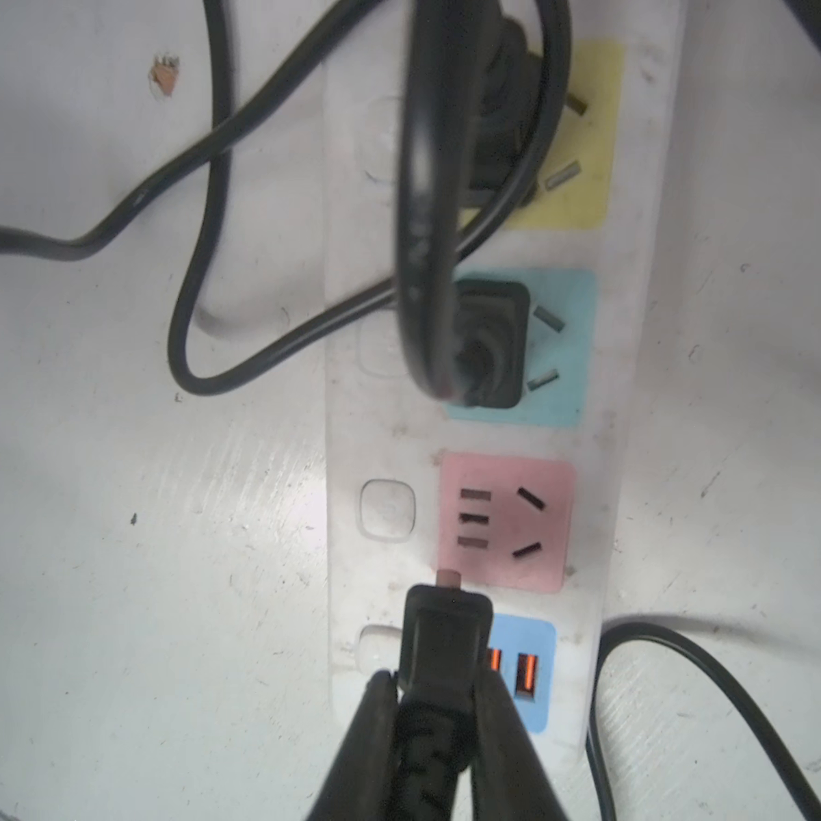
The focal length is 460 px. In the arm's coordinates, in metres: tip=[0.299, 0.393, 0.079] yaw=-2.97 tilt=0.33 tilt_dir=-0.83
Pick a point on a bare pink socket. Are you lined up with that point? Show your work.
Bare pink socket: at (505, 522)
Where the gripper would land: (422, 689)
Gap right in the picture: about 0.017 m
Gap up in the picture: about 0.021 m
Picture right, in the arm's axes = (cos(yaw), sin(yaw)) = (cos(-2.97), sin(-2.97)) = (-0.985, -0.171)
Picture up, in the arm's axes = (-sin(yaw), cos(yaw)) = (0.171, -0.985)
Move = gap right * picture right + gap up * picture up = 0.017 * (-0.985, -0.171) + 0.021 * (0.171, -0.985) = (-0.013, -0.024) m
Target = tip + move = (0.299, 0.393) + (-0.013, -0.024) = (0.286, 0.369) m
Distance to move = sqrt((-0.013)^2 + (-0.024)^2) = 0.027 m
Lined up (within 0.02 m)? 0.027 >= 0.02, so no
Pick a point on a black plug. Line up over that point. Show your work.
Black plug: at (444, 631)
Where the gripper would land: (422, 689)
Gap right in the picture: about 0.004 m
Gap up in the picture: about 0.011 m
Picture right, in the arm's axes = (cos(yaw), sin(yaw)) = (cos(-2.97), sin(-2.97)) = (-0.985, -0.171)
Picture up, in the arm's axes = (-sin(yaw), cos(yaw)) = (0.171, -0.985)
Move = gap right * picture right + gap up * picture up = 0.004 * (-0.985, -0.171) + 0.011 * (0.171, -0.985) = (-0.002, -0.012) m
Target = tip + move = (0.299, 0.393) + (-0.002, -0.012) = (0.297, 0.381) m
Distance to move = sqrt((-0.002)^2 + (-0.012)^2) = 0.012 m
Lined up before the move (within 0.02 m)? 0.012 < 0.02, so yes
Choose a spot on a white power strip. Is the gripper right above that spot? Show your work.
White power strip: at (637, 298)
Where the gripper would land: (422, 689)
Gap right in the picture: about 0.044 m
Gap up in the picture: about 0.076 m
Picture right, in the arm's axes = (cos(yaw), sin(yaw)) = (cos(-2.97), sin(-2.97)) = (-0.985, -0.171)
Picture up, in the arm's axes = (-sin(yaw), cos(yaw)) = (0.171, -0.985)
Move = gap right * picture right + gap up * picture up = 0.044 * (-0.985, -0.171) + 0.076 * (0.171, -0.985) = (-0.030, -0.082) m
Target = tip + move = (0.299, 0.393) + (-0.030, -0.082) = (0.269, 0.311) m
Distance to move = sqrt((-0.030)^2 + (-0.082)^2) = 0.087 m
Lined up (within 0.02 m)? 0.087 >= 0.02, so no
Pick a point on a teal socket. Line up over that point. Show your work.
Teal socket: at (568, 351)
Where the gripper would land: (422, 689)
Gap right in the picture: about 0.029 m
Gap up in the picture: about 0.064 m
Picture right, in the arm's axes = (cos(yaw), sin(yaw)) = (cos(-2.97), sin(-2.97)) = (-0.985, -0.171)
Picture up, in the arm's axes = (-sin(yaw), cos(yaw)) = (0.171, -0.985)
Move = gap right * picture right + gap up * picture up = 0.029 * (-0.985, -0.171) + 0.064 * (0.171, -0.985) = (-0.018, -0.068) m
Target = tip + move = (0.299, 0.393) + (-0.018, -0.068) = (0.281, 0.325) m
Distance to move = sqrt((-0.018)^2 + (-0.068)^2) = 0.070 m
Lined up before the move (within 0.02 m)? 0.070 >= 0.02, so no
